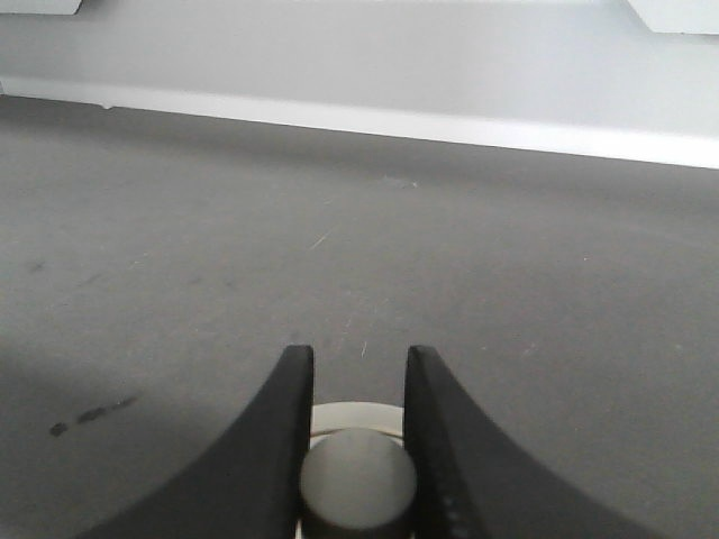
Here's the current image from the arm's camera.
Q: Tell me how far into the scene the point at (667, 292) sits, measured from the camera. Tell me briefly.
A: 35.8cm.
Q: Tell me how far into the scene the lid near (355, 417) sits, measured from the camera. Tell me briefly.
A: 21.4cm.
Q: Tell me how far into the scene the point at (223, 179) sits, measured from the camera. Tell me briefly.
A: 55.4cm.
Q: Tell me how far into the scene the point at (415, 458) sits, measured from the camera. Tell me briefly.
A: 7.6cm.
Q: Tell me how far into the scene the point at (554, 513) sits, measured from the camera. Tell me briefly.
A: 6.4cm.
Q: Tell me how far into the scene the point at (376, 468) sits, measured from the camera. Tell me briefly.
A: 8.5cm.
